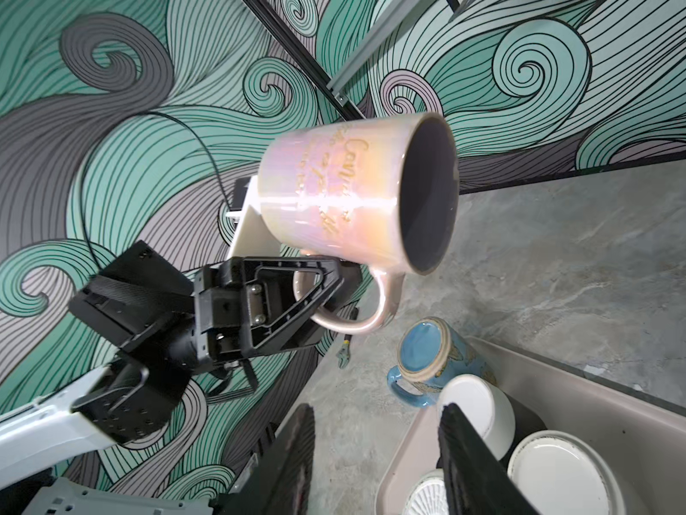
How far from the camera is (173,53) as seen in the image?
0.652 meters

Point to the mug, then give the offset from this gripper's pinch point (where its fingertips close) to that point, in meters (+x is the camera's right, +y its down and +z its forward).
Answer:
(343, 196), offset (-0.008, -0.080, 0.062)

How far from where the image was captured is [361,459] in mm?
477

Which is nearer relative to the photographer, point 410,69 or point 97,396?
point 97,396

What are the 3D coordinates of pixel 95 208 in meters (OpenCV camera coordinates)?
(-0.479, -0.091, 0.625)

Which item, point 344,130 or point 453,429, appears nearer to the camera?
point 453,429

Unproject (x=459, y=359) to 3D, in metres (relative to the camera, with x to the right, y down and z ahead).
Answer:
(0.141, 0.114, 0.335)

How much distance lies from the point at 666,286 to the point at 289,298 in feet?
1.327

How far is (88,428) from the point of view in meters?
0.293

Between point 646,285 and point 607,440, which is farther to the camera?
point 646,285

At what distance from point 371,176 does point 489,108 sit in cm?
52.7

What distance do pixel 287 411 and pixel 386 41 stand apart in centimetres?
84.6

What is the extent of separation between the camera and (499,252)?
0.505 metres

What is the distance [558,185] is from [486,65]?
9.38 inches

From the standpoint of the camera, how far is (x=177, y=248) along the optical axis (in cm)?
68.2

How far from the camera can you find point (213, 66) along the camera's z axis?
0.681 m

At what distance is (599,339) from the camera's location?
0.308 m

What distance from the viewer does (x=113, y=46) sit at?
0.616m
